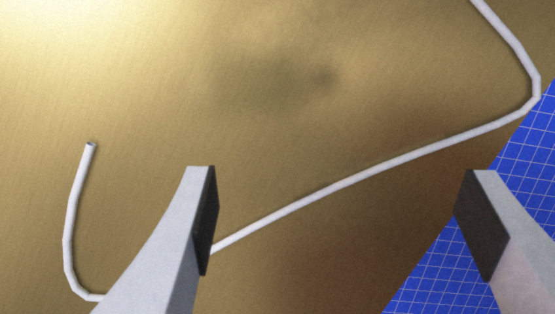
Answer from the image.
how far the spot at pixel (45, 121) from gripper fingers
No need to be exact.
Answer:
About 127 mm.
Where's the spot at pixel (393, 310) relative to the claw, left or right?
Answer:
Right.
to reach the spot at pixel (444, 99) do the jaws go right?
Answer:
Yes.
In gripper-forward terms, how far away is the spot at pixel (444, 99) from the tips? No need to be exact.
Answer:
About 81 mm.
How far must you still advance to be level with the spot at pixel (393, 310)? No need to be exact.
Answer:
About 51 mm.
